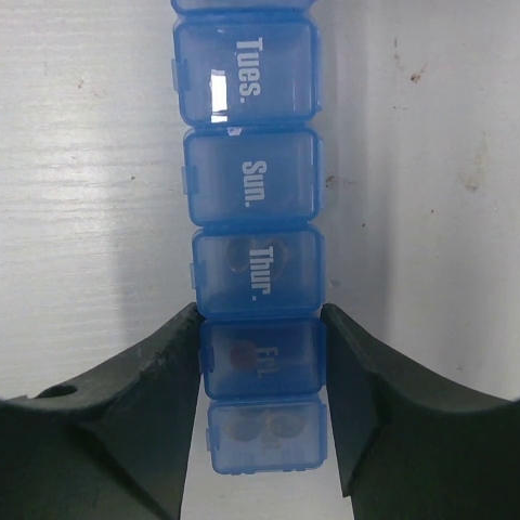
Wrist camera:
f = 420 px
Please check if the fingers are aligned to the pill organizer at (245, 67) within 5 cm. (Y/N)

N.

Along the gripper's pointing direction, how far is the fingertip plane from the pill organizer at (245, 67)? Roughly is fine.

Still 3 cm.

